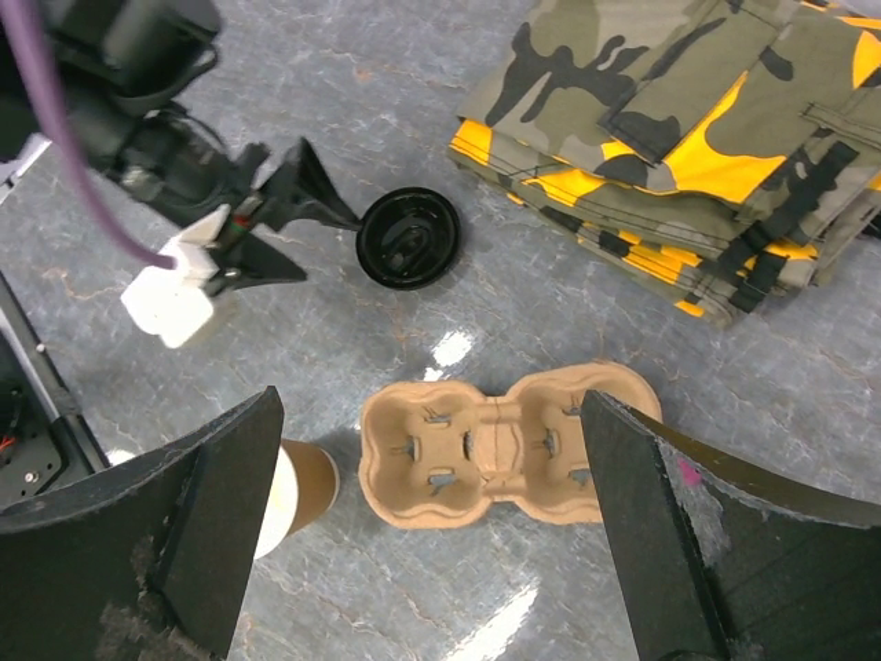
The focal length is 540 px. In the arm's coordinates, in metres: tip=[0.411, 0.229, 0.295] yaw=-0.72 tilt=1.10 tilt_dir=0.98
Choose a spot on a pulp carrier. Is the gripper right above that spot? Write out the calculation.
Pulp carrier: at (503, 441)
Spot straight below the gripper: (524, 434)
Error right in the image: about -0.014 m
Error up in the image: about -0.005 m
Image right, in the arm's axes = (cos(yaw), sin(yaw)) = (cos(-0.72), sin(-0.72)) = (0.752, -0.659)
Image up, in the arm's axes = (-sin(yaw), cos(yaw)) = (0.659, 0.752)
Move = error right * image right + error up * image up = -0.014 * (0.752, -0.659) + (-0.005) * (0.659, 0.752) = (-0.014, 0.005) m
Target = tip + move = (0.411, 0.229) + (-0.014, 0.005) = (0.397, 0.234) m
Length of the move = sqrt((-0.014)^2 + 0.005^2) = 0.015 m
Lined up (within 0.02 m)? 0.015 < 0.02, so yes
